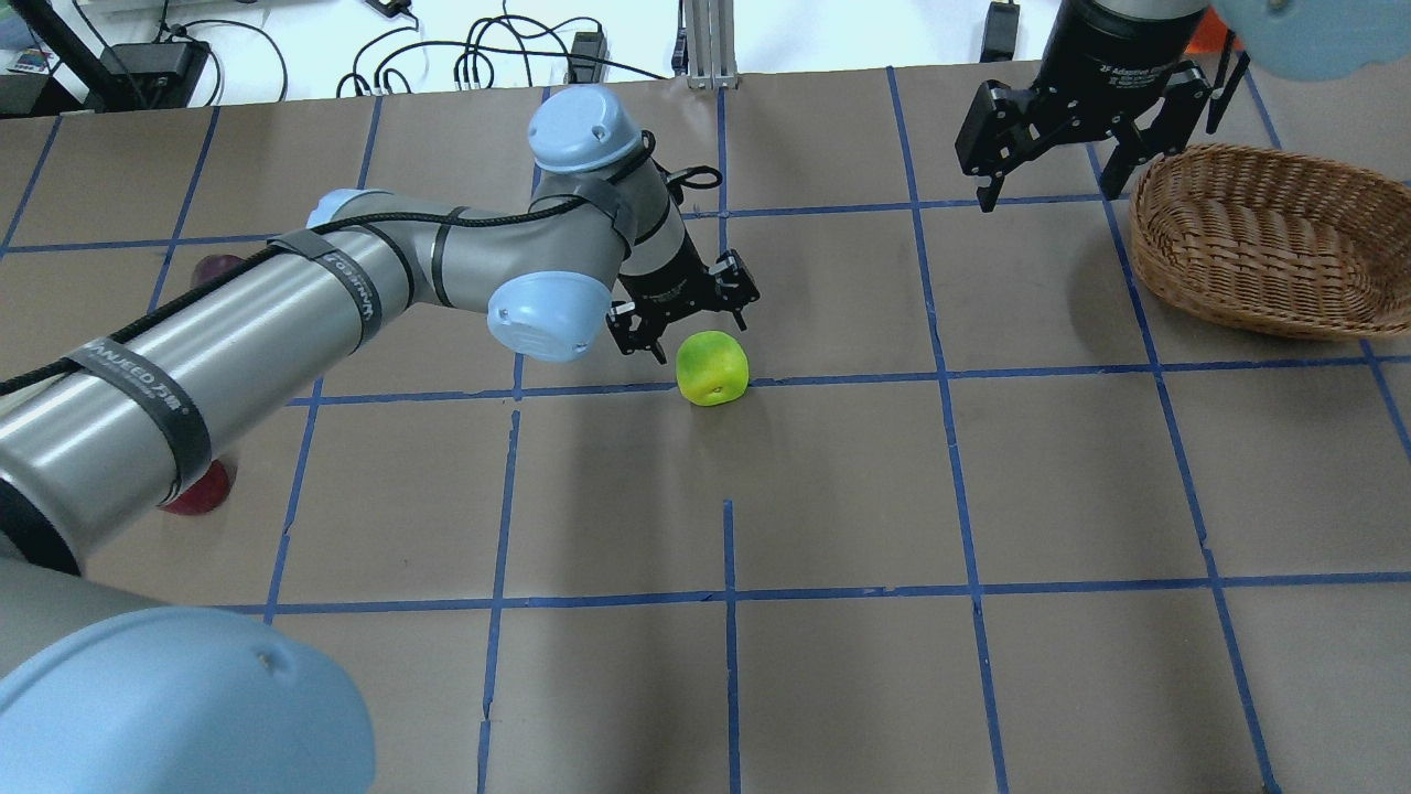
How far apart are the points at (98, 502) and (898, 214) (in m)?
0.85
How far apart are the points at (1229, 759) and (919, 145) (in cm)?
75.3
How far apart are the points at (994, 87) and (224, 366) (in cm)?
47.6
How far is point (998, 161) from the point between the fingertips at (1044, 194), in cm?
7.3
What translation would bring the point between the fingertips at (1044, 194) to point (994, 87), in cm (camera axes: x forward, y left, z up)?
-8.6, 6.9, 4.6
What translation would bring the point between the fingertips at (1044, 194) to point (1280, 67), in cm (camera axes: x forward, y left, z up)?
-28.3, 3.3, -2.5
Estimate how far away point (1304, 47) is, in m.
0.28
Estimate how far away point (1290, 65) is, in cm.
29.3
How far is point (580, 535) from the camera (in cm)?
82.5
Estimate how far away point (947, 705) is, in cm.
73.5
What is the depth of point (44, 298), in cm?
99.1
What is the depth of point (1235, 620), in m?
0.75
